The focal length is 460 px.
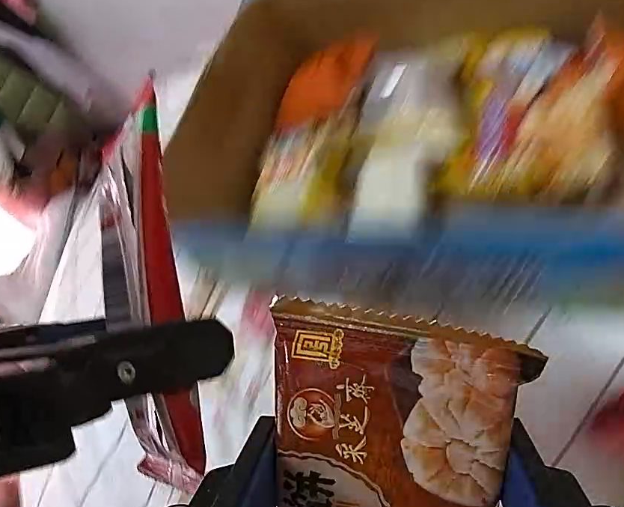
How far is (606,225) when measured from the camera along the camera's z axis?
0.150 meters

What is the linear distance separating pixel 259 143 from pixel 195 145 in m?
0.070

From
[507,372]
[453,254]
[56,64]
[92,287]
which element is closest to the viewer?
[507,372]

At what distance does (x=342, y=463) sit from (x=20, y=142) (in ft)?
5.924

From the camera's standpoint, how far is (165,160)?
28.8 centimetres

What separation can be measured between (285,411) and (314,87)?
0.978 ft

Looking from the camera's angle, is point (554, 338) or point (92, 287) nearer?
point (554, 338)

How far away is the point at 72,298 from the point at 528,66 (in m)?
0.475

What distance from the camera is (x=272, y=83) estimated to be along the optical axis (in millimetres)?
383

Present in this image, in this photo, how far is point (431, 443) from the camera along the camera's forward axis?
0.092 metres

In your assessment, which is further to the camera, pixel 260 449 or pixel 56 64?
pixel 56 64

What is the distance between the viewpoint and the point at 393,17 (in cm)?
35.0

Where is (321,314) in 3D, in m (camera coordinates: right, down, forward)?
(0.002, 0.013, 0.101)

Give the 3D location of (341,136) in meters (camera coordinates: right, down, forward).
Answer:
(0.019, -0.084, 0.328)

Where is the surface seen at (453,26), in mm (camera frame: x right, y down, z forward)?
(108, -191, 339)

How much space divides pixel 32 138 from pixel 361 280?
173.6cm

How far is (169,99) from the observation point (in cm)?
52.2

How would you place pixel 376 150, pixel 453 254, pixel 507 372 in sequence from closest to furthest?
pixel 507 372 < pixel 453 254 < pixel 376 150

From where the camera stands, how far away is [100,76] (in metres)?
1.783

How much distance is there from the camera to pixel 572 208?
256 millimetres

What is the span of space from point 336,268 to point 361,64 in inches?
7.82

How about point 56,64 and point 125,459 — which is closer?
point 125,459

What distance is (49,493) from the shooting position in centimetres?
37.4
